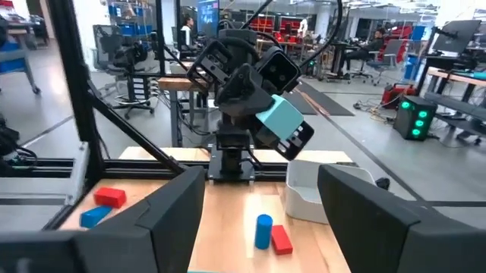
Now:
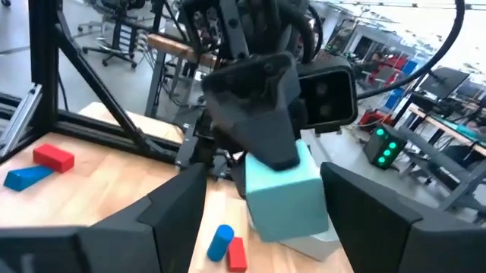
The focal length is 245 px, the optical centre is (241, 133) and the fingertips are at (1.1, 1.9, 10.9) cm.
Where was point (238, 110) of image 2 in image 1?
[240, 102]
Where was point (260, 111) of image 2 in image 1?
[250, 96]
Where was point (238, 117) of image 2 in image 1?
[242, 104]
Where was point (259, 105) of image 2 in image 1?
[247, 94]
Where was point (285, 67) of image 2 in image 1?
[248, 70]
